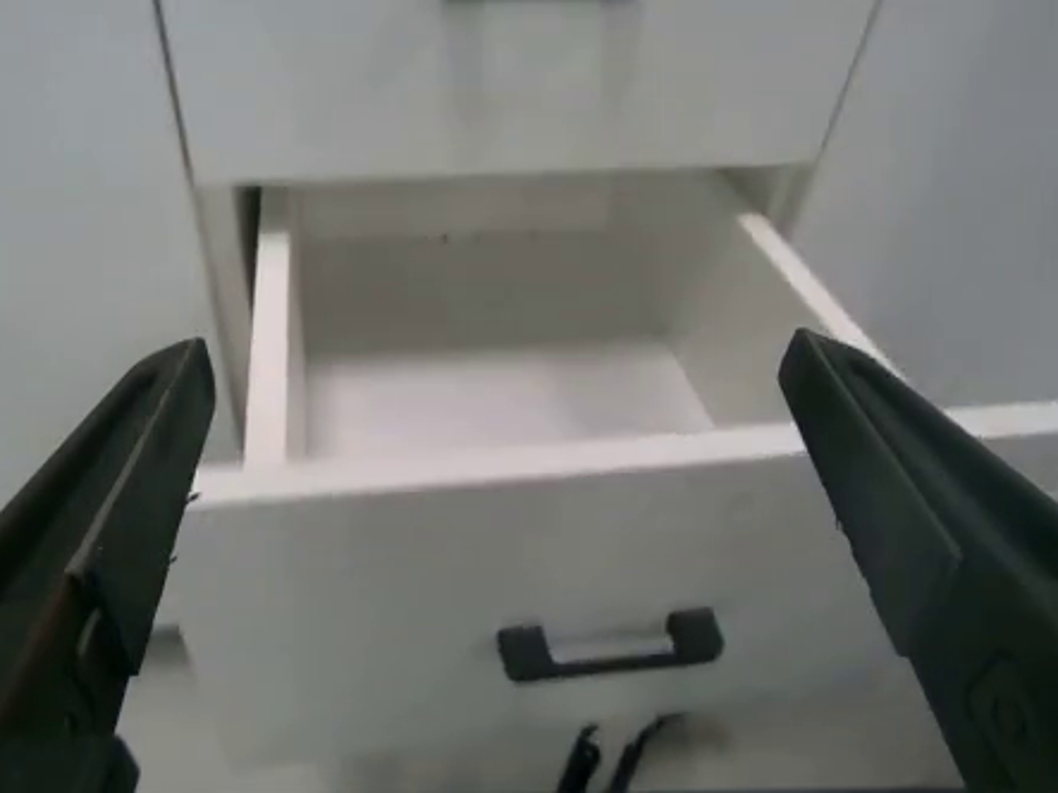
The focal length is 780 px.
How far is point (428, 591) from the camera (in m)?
0.32
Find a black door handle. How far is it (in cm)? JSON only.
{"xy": [693, 629], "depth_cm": 36.3}
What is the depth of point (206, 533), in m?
0.27
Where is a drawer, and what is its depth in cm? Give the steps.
Position in the image: (354, 77)
Endpoints: (175, 71), (846, 71)
Size in pixels = 846 - 175 = 671 px
Physical size: about 38.6 cm
Distance = focal length * physical size / size in pixels = 780 * 38.6 / 671 = 44.9 cm
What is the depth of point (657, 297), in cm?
64.8
